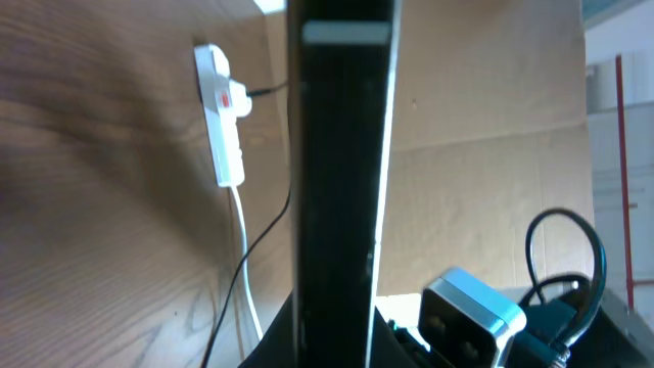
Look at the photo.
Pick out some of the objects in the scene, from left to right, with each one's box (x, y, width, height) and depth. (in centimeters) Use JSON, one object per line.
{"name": "white power plug", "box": [194, 44, 58, 143], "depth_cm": 48.5}
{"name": "brown cardboard sheet", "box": [378, 0, 215, 295], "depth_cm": 87.5}

